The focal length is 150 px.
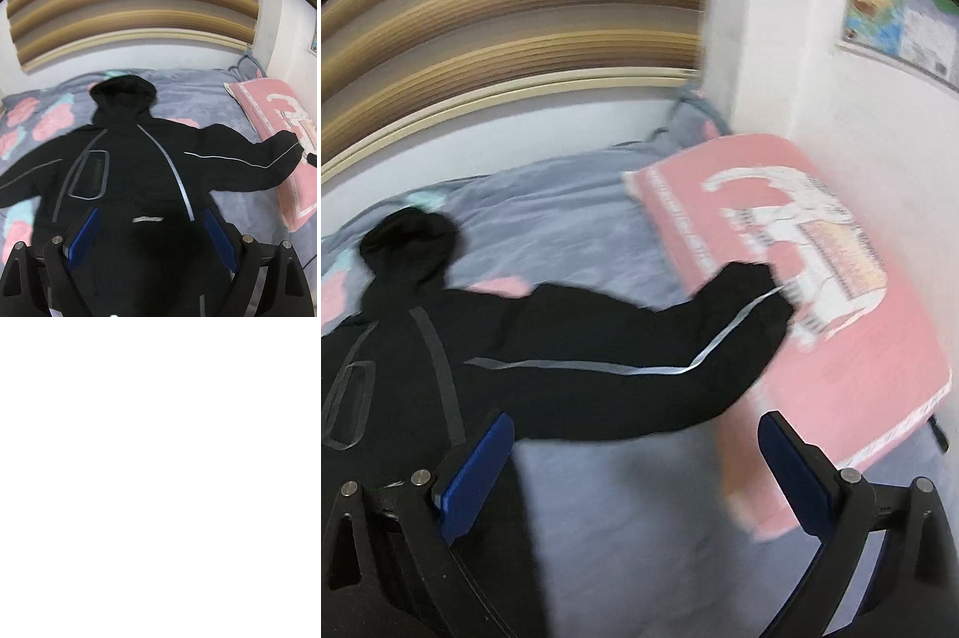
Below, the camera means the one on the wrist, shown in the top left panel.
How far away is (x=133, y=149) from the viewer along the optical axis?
433 mm

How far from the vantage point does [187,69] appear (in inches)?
28.03

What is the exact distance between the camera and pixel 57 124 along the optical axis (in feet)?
1.717

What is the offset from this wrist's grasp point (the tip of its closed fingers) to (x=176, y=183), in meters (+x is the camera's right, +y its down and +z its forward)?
(0.050, 0.025, 0.261)

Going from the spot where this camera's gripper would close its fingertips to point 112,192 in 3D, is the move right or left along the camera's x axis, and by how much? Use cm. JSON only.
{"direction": "left", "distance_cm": 11.3}

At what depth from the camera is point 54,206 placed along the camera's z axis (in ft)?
1.050

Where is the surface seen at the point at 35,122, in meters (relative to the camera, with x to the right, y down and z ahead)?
(-0.597, -0.185, 0.532)

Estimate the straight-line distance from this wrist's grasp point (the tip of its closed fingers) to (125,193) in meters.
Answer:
0.249

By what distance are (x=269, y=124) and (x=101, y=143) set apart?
649 mm

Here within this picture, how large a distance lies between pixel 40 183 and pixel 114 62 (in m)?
0.706

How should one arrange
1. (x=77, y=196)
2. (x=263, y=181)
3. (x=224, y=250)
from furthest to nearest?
1. (x=263, y=181)
2. (x=77, y=196)
3. (x=224, y=250)

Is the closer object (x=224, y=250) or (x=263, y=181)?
(x=224, y=250)

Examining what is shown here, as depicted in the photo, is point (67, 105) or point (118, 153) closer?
point (118, 153)

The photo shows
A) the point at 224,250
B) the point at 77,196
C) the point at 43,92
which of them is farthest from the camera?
the point at 43,92

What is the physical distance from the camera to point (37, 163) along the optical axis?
0.368 m

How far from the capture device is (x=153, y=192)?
36.9 centimetres

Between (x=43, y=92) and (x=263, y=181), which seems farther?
(x=43, y=92)

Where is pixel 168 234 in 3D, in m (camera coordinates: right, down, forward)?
(0.024, 0.175, 0.314)

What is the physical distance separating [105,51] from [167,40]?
0.333m

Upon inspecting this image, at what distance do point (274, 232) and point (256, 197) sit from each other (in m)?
0.144

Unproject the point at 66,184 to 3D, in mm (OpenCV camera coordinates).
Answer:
(-251, 70, 352)

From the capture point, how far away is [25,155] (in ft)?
1.234

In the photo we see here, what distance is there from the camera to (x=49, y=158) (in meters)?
0.385

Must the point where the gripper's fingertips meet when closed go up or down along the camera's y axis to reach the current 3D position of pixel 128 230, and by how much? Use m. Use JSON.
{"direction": "down", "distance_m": 0.124}

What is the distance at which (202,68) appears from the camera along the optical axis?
0.743 m

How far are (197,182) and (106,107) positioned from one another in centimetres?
40.8

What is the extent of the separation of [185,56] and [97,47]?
1.594ft
